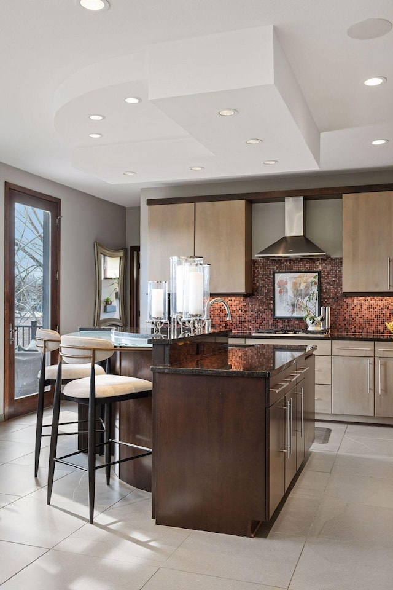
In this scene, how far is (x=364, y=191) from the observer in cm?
594

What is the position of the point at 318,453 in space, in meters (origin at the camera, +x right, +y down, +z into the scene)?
(1.03, 1.34, 4.55)

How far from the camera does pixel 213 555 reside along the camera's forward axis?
8.71 ft

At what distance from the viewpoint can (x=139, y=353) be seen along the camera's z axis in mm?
3752

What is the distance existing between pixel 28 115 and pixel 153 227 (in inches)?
101

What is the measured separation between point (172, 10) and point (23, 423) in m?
4.40

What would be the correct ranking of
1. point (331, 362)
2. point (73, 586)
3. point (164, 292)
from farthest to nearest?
point (331, 362), point (164, 292), point (73, 586)

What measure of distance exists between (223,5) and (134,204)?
5.78 m

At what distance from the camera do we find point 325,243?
636 centimetres

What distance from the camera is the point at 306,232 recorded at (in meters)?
6.41

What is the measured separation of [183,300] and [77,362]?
2.62 feet

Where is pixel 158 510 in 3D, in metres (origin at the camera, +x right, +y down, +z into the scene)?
(-0.21, 1.20, 3.01)

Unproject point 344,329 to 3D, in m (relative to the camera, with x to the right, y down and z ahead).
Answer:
(1.73, 0.40, 6.29)

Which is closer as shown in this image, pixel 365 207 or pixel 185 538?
pixel 185 538

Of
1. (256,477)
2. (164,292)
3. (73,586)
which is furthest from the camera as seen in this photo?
(164,292)

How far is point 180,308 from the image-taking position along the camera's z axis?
364 centimetres

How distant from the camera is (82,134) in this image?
13.5ft

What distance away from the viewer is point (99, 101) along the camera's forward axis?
3510mm

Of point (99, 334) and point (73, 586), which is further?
point (99, 334)

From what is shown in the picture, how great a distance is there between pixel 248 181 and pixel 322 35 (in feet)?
11.7

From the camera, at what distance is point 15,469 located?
407 centimetres

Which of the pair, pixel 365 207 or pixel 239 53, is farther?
pixel 365 207

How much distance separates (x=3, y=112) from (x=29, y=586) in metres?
3.41
